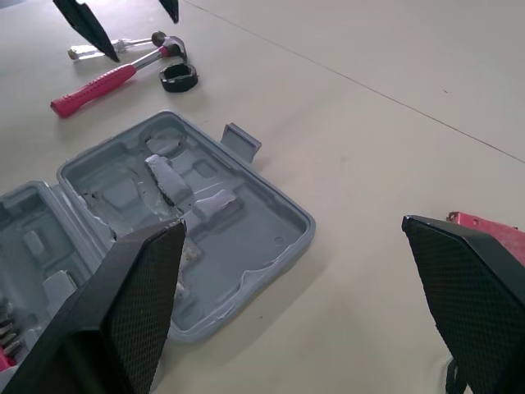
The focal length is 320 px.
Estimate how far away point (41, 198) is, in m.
0.260
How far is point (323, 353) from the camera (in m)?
0.193
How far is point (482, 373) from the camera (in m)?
0.068
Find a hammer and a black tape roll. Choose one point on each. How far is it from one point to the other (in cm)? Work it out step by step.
Hammer: pixel (64, 106), depth ≈ 35.2 cm
Black tape roll: pixel (179, 77), depth ≈ 38.0 cm
Gap across the image ≈ 12.7 cm
Depth gap = 38.0 − 35.2 = 2.8 cm
Straight-line distance = √(gap across the image² + depth gap²) = √(12.7² + 2.8²) = 13.0 cm
